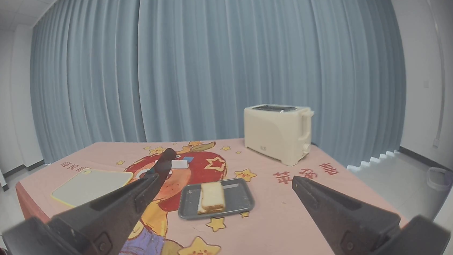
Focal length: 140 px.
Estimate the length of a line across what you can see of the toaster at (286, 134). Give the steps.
True size ≈ 24.4 cm
Opposite edges: (243, 131), (311, 137)
Apparent size = √((311 − 243)² + (137 − 131)²) = 68 px
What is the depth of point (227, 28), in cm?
104.8
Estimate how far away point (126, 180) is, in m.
0.340
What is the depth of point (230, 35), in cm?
105.4
